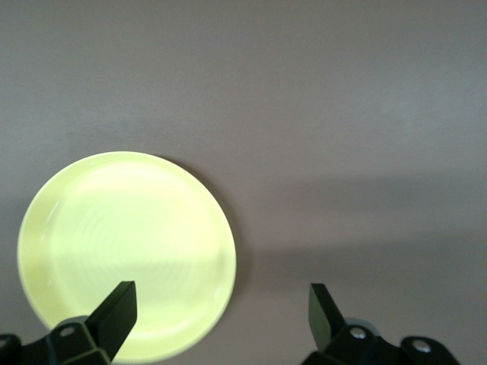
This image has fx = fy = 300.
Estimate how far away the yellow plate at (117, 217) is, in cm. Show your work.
True size ≈ 18.4 cm
Edges: (29, 205), (227, 302)
Size in the image = √((227 - 29)² + (302 - 205)²) = 220 px
Depth = focal length × true size / size in the image = 300 × 18.4 / 220 = 25.1 cm
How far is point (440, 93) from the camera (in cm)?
24.4
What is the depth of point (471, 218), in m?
0.252
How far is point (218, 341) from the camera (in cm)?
26.7
